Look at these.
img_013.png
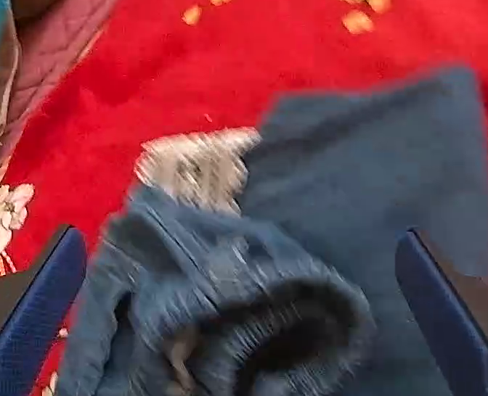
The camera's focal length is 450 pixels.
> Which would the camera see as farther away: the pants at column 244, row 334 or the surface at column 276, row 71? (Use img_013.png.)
The surface at column 276, row 71
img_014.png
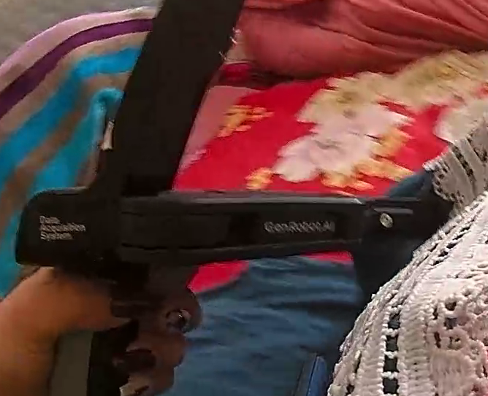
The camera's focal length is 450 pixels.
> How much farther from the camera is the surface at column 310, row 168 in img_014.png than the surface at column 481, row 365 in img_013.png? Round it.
42 centimetres
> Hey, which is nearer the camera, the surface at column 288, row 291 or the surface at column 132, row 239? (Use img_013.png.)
The surface at column 288, row 291
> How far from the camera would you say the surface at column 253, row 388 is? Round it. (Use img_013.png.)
13 centimetres
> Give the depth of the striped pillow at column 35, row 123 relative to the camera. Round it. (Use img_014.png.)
70 centimetres
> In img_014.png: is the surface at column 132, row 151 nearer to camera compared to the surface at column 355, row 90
Yes
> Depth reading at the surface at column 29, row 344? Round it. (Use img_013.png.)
8 centimetres
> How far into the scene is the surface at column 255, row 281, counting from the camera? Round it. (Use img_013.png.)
13 centimetres
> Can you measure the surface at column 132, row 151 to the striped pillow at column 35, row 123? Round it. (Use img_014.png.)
64 centimetres
